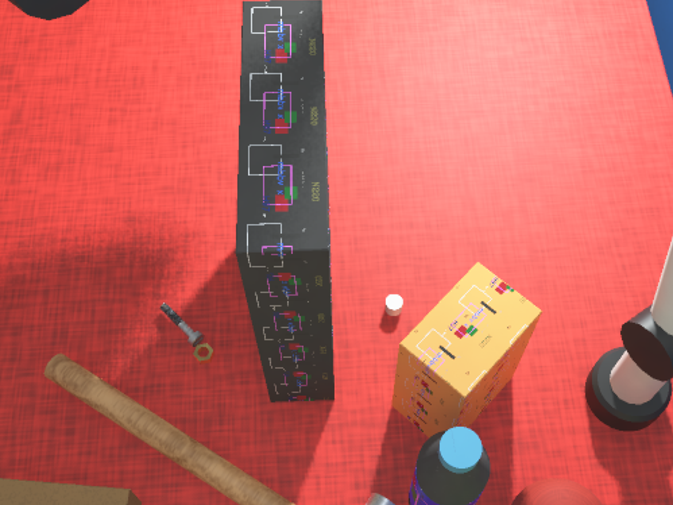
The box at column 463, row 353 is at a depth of 68 centimetres.
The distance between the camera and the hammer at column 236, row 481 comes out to 76 centimetres.
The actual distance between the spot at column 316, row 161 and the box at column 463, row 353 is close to 19 centimetres.
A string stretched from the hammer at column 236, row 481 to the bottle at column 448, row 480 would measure 20 centimetres.
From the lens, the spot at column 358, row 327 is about 85 centimetres away.
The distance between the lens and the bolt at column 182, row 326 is 84 centimetres.
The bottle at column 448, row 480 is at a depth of 65 centimetres.
